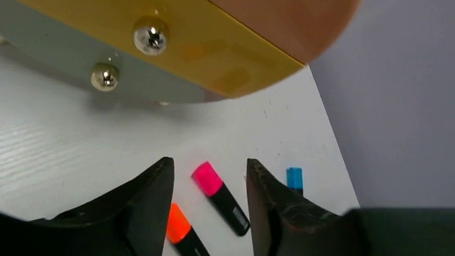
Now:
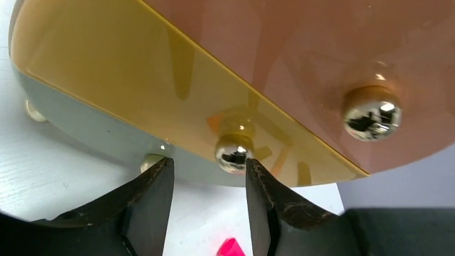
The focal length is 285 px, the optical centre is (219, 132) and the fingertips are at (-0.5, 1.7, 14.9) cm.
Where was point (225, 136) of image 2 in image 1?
[138, 20]
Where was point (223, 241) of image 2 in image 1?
[197, 165]
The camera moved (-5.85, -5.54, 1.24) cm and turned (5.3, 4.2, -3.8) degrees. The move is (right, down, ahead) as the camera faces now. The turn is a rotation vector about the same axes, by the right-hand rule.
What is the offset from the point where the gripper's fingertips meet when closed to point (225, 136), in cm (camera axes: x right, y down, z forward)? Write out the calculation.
Same point in image 1: (138, 20)
Lens distortion: small
With the camera's turn undone = (138, 20) rotated by (-5.3, -4.2, 3.8) degrees = (125, 42)
Disparity in x = 125 - 225 = -100 px
Pixels from centre = 125 - 219 = -94 px
Depth = (focal length * move right - pixels from centre * move ahead) / disparity = (285 * (-5.85) - (-94) * 1.24) / (-100) = (-1667.25 - (-116.56)) / (-100) = -1550.69 / (-100) = 15.5 cm
Right of the camera = (x - centre x) * depth / focal length = (225 - 219) * 15.5 / 285 = 0.3 cm
Down from the camera = (y - centre y) * depth / focal length = (136 - 132) * 15.5 / 285 = 0.2 cm
From the fingertips = (right, down, depth) - fingertips = (0.3, 0.2, 15.5) - (-0.5, 1.7, 14.9) = (0.8, -1.5, 0.6) cm
Between the fingers? maybe
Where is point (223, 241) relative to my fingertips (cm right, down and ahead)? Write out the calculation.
Same point in image 1: (197, 165)
Lens distortion: small
With the camera's turn undone = (197, 165) rotated by (-5.3, -4.2, 3.8) degrees = (172, 190)
Disparity in x = 172 - 223 = -51 px
Pixels from centre = 172 - 219 = -47 px
Depth = (focal length * move right - pixels from centre * move ahead) / disparity = (285 * (-5.85) - (-47) * 1.24) / (-51) = (-1667.25 - (-58.28)) / (-51) = -1608.97 / (-51) = 31.5 cm
Right of the camera = (x - centre x) * depth / focal length = (223 - 219) * 31.5 / 285 = 0.4 cm
Down from the camera = (y - centre y) * depth / focal length = (241 - 132) * 31.5 / 285 = 12.0 cm
From the fingertips = (right, down, depth) - fingertips = (0.4, 12.0, 31.5) - (-0.5, 1.7, 14.9) = (0.9, 10.3, 16.6) cm
Between the fingers? no
